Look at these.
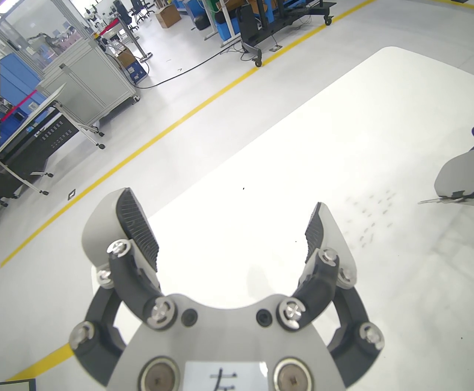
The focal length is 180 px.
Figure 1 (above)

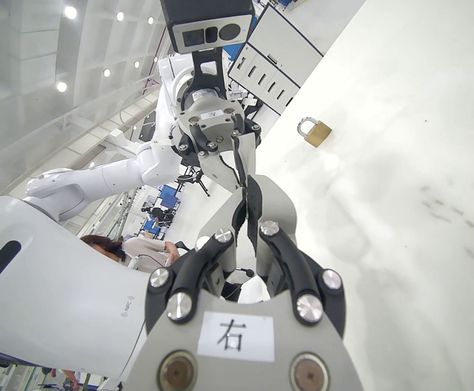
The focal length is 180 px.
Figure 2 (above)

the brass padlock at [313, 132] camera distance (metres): 0.34
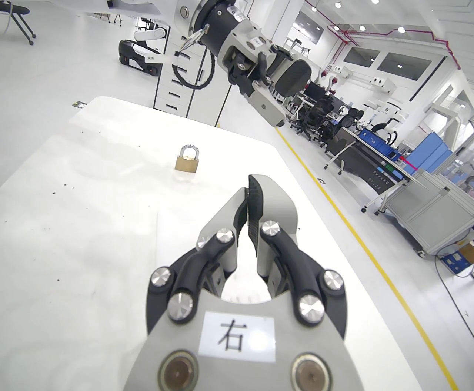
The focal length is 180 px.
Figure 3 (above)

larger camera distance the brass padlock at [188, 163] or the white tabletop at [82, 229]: brass padlock
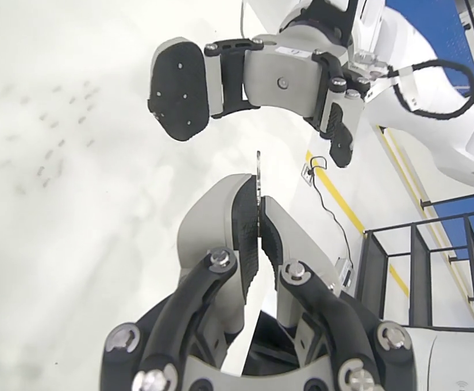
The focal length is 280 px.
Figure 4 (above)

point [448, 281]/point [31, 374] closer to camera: point [31, 374]
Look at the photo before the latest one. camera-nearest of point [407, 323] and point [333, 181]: point [407, 323]
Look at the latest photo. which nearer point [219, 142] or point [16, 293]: point [16, 293]
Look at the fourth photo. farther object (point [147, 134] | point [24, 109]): point [147, 134]
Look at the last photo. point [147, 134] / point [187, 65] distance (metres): 0.15
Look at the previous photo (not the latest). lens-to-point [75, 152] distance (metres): 0.31
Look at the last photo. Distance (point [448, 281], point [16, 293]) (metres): 5.06
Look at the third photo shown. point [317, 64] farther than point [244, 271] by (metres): 5.50
